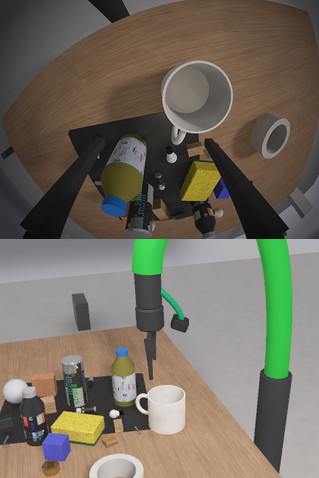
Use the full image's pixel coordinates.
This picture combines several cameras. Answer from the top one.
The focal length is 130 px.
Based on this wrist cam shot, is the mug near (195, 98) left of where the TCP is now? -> no
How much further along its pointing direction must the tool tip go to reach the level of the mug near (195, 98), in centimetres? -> Close to 11.9 cm.
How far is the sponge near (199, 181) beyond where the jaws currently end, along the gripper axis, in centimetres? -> 8.1 cm along the approach axis.
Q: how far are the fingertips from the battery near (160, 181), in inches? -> 7.9 in, roughly.
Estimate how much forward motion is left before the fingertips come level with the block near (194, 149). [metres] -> It's 0.103 m.
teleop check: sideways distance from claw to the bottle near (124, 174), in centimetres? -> Looks like 4.0 cm to the left.
